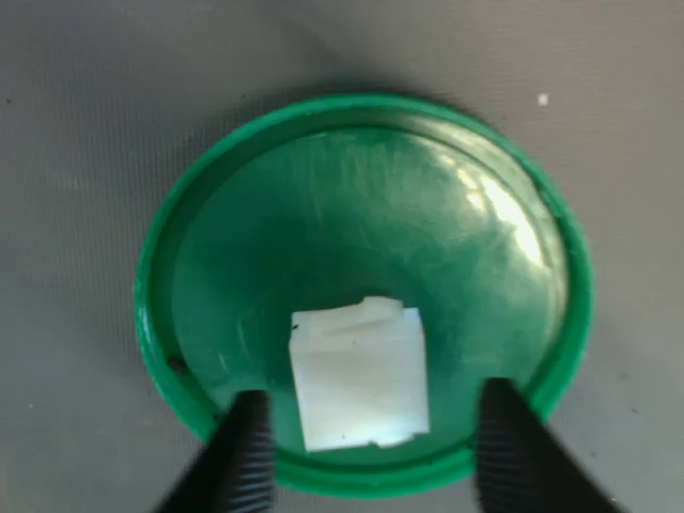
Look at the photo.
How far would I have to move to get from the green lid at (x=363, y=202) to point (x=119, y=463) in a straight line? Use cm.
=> Around 8.5cm
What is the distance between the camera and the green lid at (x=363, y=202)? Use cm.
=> Around 12.1cm
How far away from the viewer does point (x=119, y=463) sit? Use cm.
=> Around 15.0cm
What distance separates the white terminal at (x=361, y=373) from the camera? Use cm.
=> Around 12.6cm
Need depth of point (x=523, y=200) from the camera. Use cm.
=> Around 12.1cm
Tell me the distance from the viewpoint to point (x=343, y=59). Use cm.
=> Around 11.2cm
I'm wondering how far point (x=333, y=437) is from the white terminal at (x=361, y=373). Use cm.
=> Around 1.5cm
